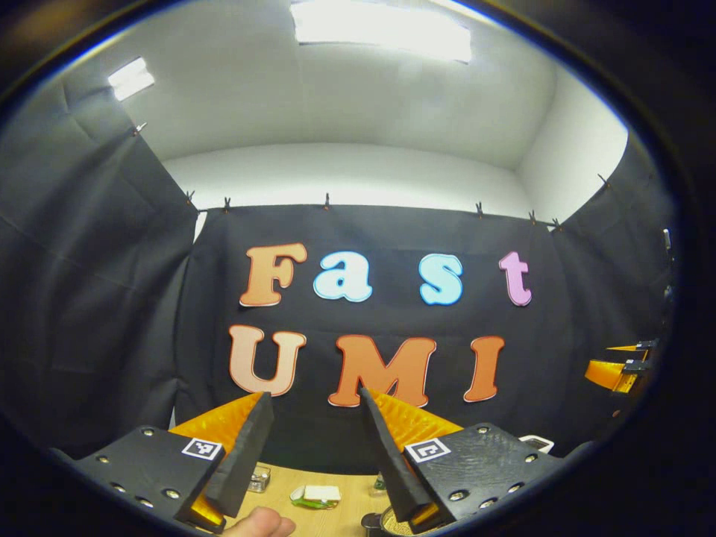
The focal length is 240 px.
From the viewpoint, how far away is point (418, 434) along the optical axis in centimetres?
8.7

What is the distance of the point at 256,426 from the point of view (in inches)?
3.72

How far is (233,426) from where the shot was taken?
0.081 m

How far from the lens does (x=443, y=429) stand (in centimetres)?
8.8

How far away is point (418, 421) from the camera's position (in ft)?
0.335
